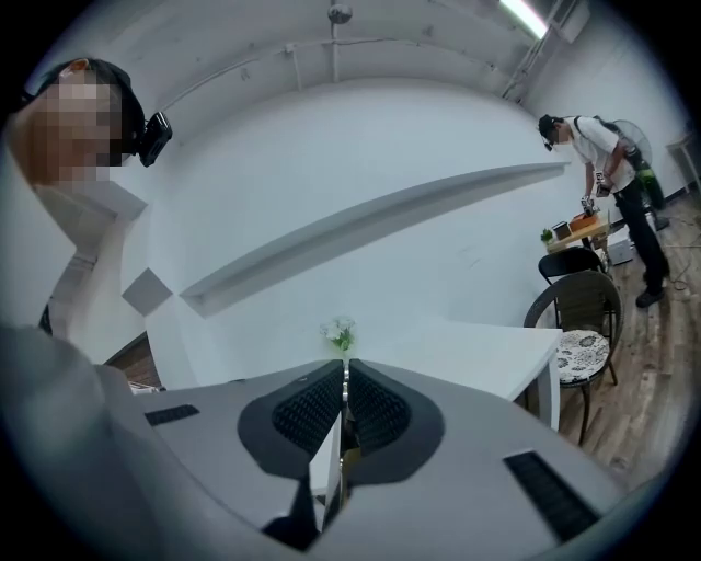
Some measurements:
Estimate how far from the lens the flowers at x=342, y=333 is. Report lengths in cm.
About 69.9 cm.
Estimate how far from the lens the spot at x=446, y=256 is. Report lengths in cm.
About 91.4 cm.
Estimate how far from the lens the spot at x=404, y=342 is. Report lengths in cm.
About 82.0 cm.
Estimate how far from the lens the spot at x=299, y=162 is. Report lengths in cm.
About 86.0 cm.
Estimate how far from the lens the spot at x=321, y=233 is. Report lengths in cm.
About 93.5 cm.
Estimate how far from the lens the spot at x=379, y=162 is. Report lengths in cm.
About 85.7 cm.
